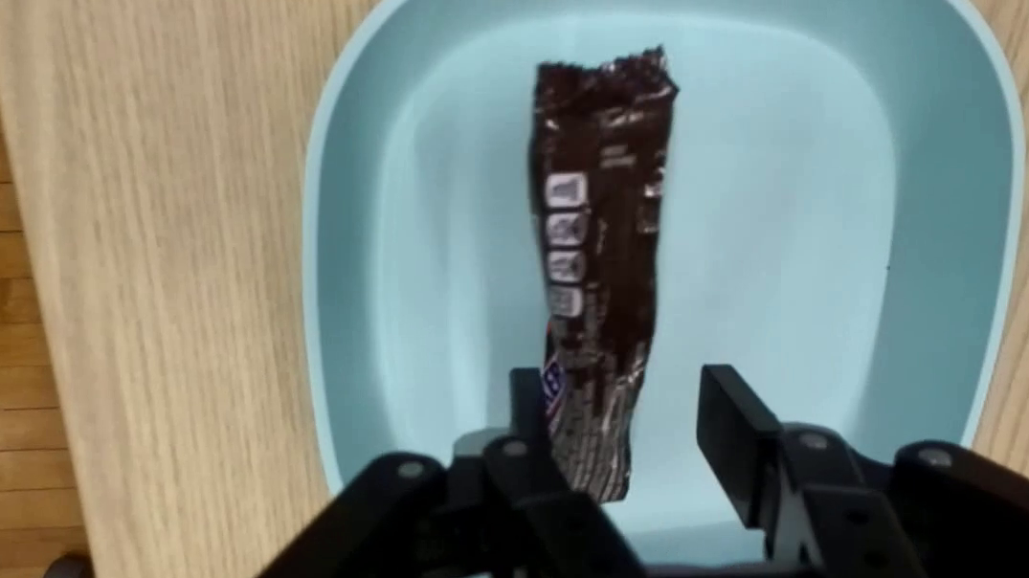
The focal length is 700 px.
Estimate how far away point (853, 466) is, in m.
0.11
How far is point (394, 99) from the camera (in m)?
0.18
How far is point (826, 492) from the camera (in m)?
0.10
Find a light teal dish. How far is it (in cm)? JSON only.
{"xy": [849, 146], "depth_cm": 20.4}
